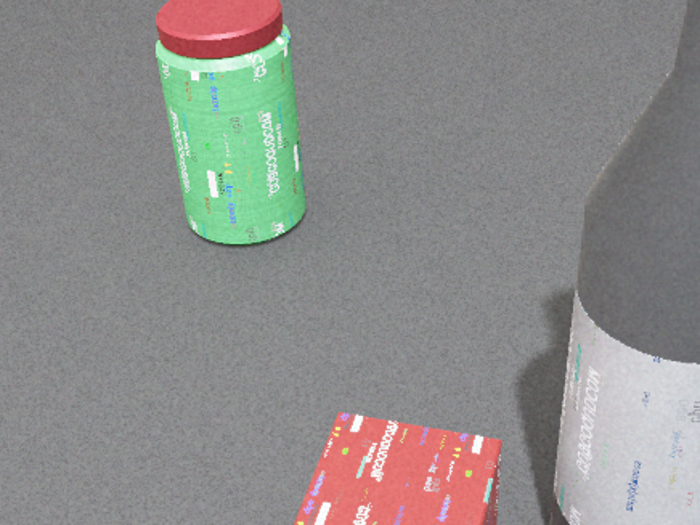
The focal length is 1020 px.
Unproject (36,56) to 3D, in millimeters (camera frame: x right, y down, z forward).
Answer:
(-278, -182, 906)

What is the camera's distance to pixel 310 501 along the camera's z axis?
0.400 meters

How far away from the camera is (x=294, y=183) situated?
2.145ft

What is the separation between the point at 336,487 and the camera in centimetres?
40.6

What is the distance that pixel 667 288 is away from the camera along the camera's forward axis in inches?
12.90

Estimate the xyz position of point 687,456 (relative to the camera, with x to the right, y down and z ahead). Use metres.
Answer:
(0.121, 0.070, 0.369)

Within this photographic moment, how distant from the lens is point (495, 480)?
1.372 ft

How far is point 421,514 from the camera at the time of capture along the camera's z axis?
0.393 m

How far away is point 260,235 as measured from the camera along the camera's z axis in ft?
2.144

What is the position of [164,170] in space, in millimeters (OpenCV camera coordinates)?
(-135, -66, 742)

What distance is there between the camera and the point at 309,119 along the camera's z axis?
31.07 inches

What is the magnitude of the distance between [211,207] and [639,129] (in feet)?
1.178

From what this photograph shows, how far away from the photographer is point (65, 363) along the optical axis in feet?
1.909
